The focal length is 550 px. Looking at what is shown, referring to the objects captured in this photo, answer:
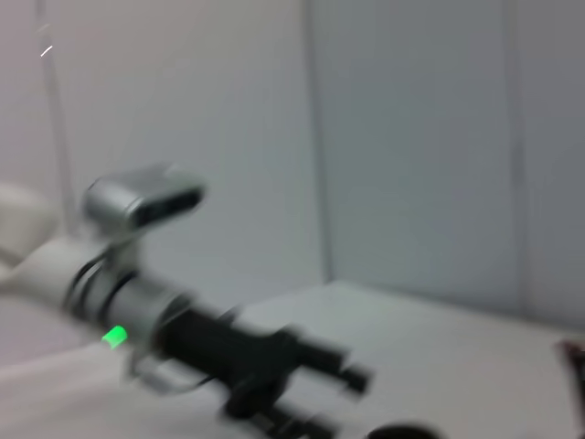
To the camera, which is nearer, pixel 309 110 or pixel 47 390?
pixel 47 390

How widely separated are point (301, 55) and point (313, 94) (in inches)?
2.69

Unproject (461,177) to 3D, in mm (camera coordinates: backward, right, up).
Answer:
(-702, 205, 54)

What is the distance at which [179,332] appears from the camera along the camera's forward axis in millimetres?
396

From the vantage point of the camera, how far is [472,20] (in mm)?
653

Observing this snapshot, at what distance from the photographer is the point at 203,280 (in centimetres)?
87.2

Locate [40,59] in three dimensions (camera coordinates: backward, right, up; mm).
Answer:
(-730, -337, 210)

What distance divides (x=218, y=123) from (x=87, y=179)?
213mm

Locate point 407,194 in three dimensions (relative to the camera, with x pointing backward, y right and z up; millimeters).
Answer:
(-778, 153, 37)

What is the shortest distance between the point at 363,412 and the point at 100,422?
0.253 metres

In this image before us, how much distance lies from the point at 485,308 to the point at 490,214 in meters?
0.122

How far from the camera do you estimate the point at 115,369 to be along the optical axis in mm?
696

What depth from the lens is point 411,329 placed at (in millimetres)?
706

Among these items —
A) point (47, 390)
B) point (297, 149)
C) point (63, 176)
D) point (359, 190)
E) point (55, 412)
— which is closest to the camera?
point (55, 412)

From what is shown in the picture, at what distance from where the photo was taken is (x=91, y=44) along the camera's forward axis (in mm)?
757

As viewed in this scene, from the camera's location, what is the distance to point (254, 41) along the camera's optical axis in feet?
2.901

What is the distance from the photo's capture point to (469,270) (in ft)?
2.342

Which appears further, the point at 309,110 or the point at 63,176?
the point at 309,110

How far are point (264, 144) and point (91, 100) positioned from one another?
0.272 m

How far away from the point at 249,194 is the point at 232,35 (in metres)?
0.249

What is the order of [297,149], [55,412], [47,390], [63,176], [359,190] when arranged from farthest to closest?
[297,149] > [359,190] > [63,176] > [47,390] > [55,412]

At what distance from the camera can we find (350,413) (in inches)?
19.26

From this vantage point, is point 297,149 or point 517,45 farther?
point 297,149
